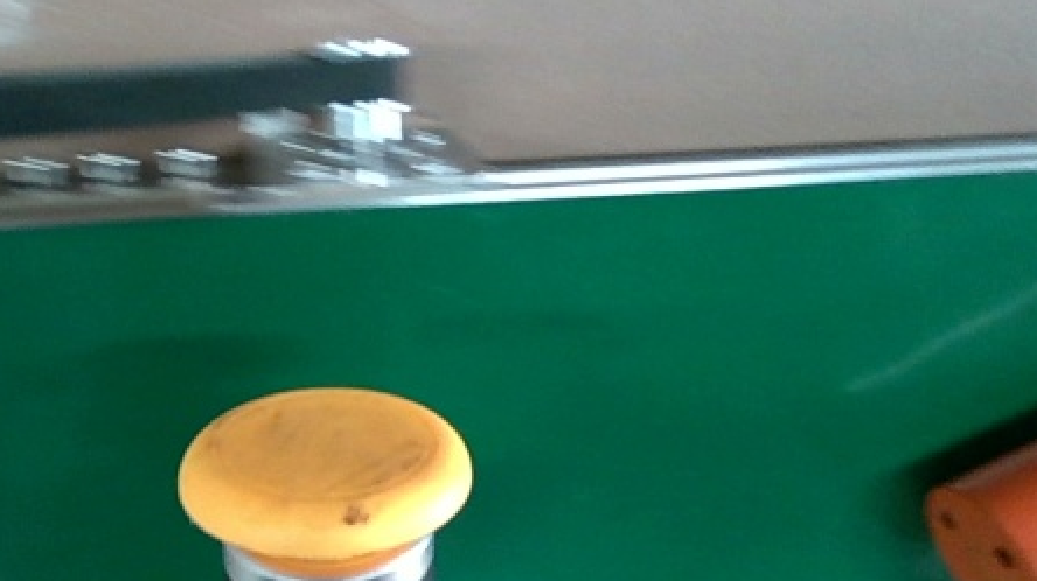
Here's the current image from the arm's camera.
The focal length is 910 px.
Prompt: If the yellow-capped button @ (321, 479) were exchanged with the orange cylinder @ (1035, 530), would the yellow-capped button @ (321, 479) have to travel rightward in the camera's view?
Response: yes

Prompt: Coming at the orange cylinder @ (1035, 530) from the same side as the yellow-capped button @ (321, 479): is that the right or left in the camera image?
Response: left

